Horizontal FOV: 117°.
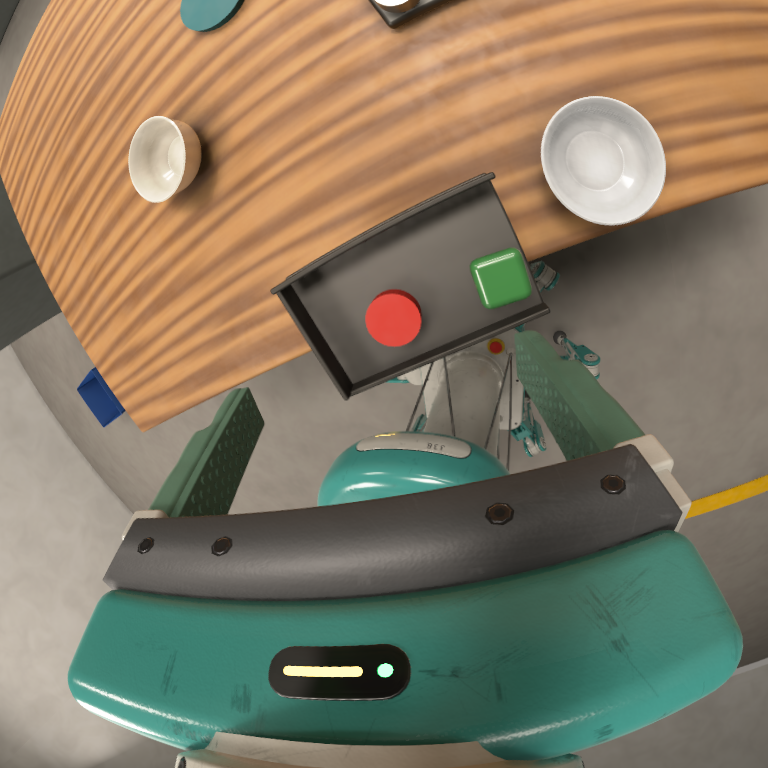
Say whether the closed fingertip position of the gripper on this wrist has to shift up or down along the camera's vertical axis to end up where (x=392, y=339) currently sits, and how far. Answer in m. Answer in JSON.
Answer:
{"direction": "up", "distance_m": 0.041}

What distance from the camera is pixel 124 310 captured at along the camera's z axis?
617 millimetres

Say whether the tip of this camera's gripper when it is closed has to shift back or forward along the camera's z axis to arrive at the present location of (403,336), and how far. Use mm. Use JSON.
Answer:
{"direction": "forward", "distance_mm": 201}

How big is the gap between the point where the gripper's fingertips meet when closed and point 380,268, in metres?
0.218

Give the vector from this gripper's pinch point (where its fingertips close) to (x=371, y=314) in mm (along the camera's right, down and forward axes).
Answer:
(-11, -63, 195)

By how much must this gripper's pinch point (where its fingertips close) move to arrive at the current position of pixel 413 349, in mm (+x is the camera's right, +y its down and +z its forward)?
(31, -33, 225)

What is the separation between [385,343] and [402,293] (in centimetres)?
5.1

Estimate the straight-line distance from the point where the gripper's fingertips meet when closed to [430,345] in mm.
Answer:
228

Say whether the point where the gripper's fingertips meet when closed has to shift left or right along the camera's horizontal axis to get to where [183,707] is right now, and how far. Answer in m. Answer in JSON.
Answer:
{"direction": "left", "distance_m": 0.027}

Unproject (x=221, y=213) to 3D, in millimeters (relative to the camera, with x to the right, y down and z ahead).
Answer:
(-224, -235, 451)

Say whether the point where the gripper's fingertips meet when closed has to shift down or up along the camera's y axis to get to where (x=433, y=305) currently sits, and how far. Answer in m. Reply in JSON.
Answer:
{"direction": "up", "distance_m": 0.074}

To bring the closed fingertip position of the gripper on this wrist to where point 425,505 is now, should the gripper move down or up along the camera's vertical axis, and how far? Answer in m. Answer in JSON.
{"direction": "down", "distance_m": 0.022}

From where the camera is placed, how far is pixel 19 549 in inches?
88.92

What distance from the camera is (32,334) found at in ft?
7.663

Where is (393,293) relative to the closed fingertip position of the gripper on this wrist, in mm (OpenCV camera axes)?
(10, -81, 184)

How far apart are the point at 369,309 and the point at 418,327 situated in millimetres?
48

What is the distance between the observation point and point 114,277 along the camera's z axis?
22.77 inches

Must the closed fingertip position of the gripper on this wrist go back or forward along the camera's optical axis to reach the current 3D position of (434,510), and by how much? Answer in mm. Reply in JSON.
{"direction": "back", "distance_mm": 92}

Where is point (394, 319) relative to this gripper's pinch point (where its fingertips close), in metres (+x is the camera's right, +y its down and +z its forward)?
(0.011, -0.059, 0.194)

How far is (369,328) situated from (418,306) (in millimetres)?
51
